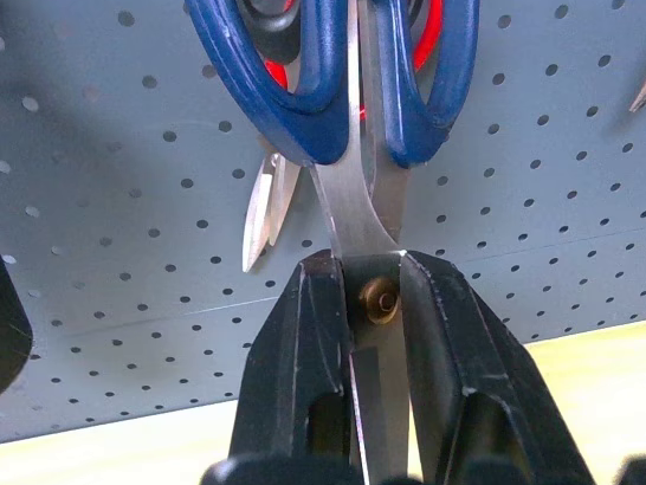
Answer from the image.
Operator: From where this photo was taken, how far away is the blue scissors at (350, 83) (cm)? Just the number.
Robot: 9.8
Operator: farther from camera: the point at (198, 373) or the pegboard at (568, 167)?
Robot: point at (198, 373)
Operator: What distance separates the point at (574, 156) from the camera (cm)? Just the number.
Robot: 23.1
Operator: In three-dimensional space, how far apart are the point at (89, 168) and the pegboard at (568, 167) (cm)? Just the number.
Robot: 23.0
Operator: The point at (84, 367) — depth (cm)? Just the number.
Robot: 29.8
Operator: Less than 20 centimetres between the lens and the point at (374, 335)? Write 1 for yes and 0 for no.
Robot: 1
